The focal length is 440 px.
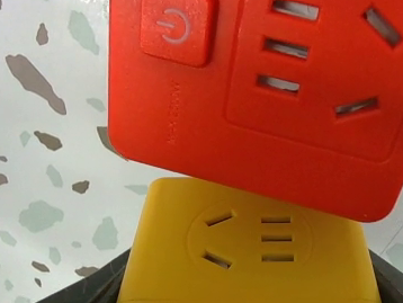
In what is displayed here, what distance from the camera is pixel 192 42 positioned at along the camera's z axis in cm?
7.7

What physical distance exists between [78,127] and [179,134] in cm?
12.4

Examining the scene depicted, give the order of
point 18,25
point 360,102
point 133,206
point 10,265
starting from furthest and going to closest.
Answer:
point 10,265 → point 133,206 → point 18,25 → point 360,102

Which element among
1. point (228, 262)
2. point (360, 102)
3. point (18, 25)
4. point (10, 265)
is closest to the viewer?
point (360, 102)

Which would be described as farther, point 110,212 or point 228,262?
point 110,212

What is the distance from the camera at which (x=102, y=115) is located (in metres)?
0.195

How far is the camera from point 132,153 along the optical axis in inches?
3.66

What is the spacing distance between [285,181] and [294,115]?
1.4 cm

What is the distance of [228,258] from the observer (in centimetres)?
10.1

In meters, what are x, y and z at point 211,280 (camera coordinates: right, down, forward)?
(0.002, 0.028, 0.097)

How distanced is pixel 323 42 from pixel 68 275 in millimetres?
212

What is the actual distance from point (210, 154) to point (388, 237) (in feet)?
0.400

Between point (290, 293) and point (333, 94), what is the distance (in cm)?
4.4

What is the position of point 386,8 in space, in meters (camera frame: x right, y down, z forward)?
(0.029, -0.022, 0.068)

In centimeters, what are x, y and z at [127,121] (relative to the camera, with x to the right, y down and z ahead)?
(-1.4, -0.6, 9.0)

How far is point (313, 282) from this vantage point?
0.308 ft

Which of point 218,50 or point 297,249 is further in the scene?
point 297,249

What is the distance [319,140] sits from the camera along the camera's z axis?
79 mm

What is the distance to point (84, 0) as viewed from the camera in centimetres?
17.7

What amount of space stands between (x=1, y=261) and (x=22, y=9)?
0.464ft

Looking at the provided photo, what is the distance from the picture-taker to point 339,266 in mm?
96

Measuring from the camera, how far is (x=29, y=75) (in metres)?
0.198

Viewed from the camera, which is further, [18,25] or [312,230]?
[18,25]
